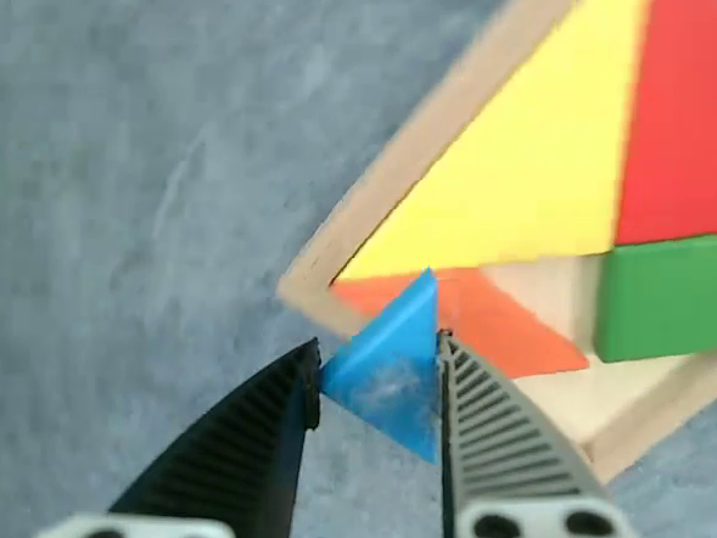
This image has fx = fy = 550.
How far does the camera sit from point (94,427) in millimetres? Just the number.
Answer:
171
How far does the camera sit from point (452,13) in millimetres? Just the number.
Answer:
124
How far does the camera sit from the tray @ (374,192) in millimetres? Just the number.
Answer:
131
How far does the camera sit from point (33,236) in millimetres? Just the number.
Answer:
145
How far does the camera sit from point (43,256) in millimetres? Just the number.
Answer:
147
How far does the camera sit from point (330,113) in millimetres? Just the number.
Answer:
132
